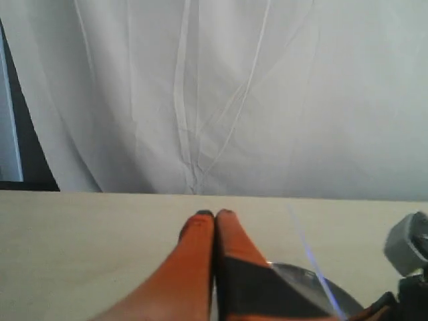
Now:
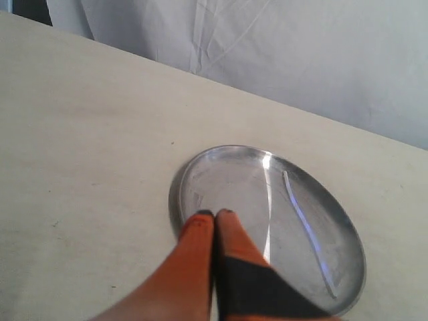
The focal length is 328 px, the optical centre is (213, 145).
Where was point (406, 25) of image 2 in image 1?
[368, 96]
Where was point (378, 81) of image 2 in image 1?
[363, 147]
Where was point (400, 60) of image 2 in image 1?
[376, 125]
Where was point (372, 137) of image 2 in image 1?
[377, 204]
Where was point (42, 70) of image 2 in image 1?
[50, 241]
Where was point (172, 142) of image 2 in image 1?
hidden
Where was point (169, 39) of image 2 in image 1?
[162, 165]
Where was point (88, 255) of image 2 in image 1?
out of view
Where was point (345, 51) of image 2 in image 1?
[322, 131]
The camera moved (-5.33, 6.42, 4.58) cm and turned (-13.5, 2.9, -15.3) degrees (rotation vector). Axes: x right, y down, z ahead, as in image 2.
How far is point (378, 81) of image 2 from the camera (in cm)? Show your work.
In image 1: (363, 147)
Lens distortion: small
Without the rotation = (363, 147) rotated by (13.5, -2.9, 15.3) degrees = (350, 108)
Parallax in x = 350 - 378 = -28 px
Pixels from centre = 350 - 213 = 137 px
Depth = (focal length * move right - pixels from centre * move ahead) / parallax = (328 * (-5.33) - 137 * 4.58) / (-28) = (-1748.24 - 627.46) / (-28) = -2375.7 / (-28) = 84.8 cm
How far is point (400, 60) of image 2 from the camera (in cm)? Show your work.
In image 1: (376, 125)
Lens distortion: small
Without the rotation = (376, 125) rotated by (13.5, -2.9, 15.3) degrees = (370, 90)
Parallax in x = 370 - 400 = -30 px
Pixels from centre = 370 - 213 = 157 px
Depth = (focal length * move right - pixels from centre * move ahead) / parallax = (328 * (-5.33) - 157 * 4.58) / (-30) = (-1748.24 - 719.06) / (-30) = -2467.3 / (-30) = 82.2 cm
